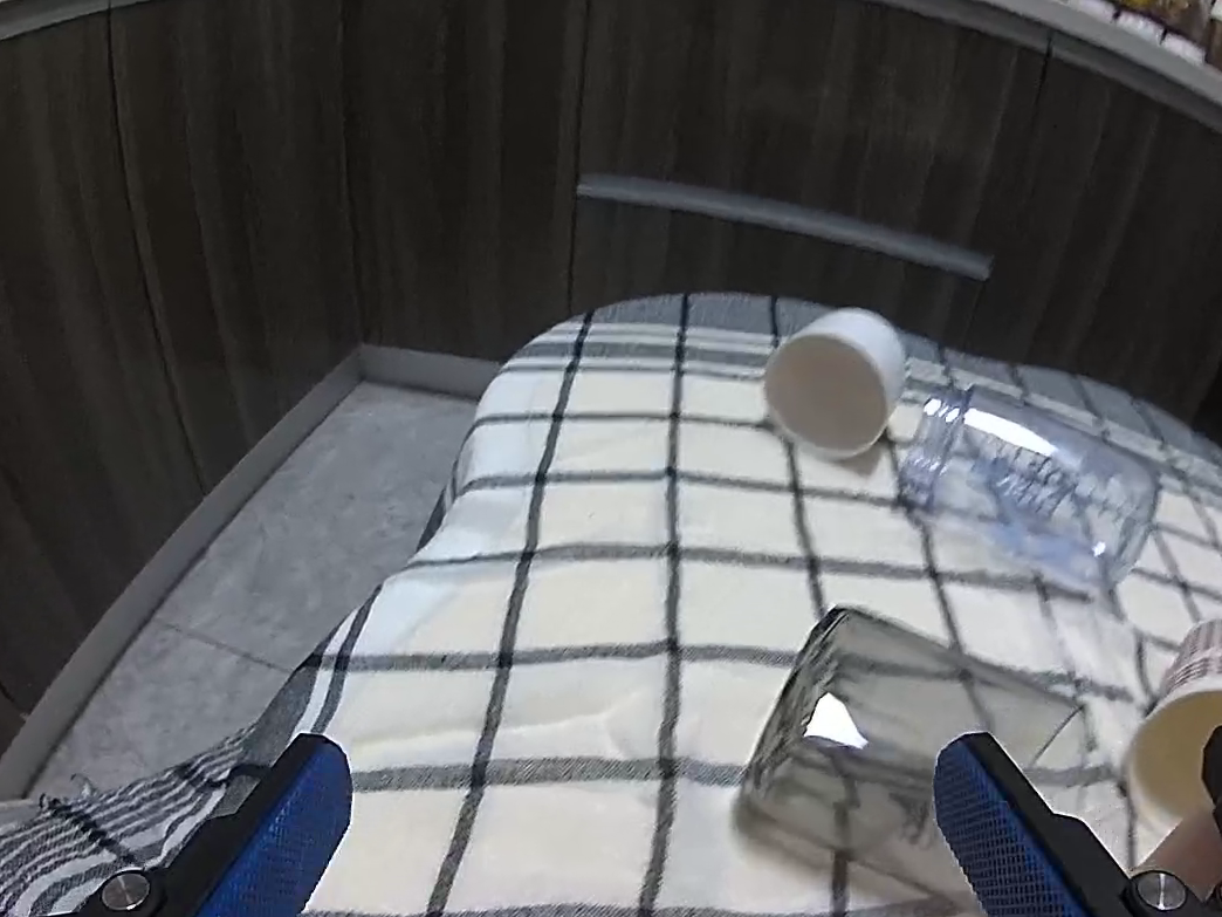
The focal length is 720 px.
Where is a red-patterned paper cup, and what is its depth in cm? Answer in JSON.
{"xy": [1195, 716], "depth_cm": 19.6}
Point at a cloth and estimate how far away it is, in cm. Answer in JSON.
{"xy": [535, 634], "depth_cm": 26.4}
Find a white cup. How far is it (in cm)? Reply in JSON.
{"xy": [833, 396], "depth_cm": 35.0}
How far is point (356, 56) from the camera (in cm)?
84.0
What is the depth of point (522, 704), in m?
0.24
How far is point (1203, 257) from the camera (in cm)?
74.5
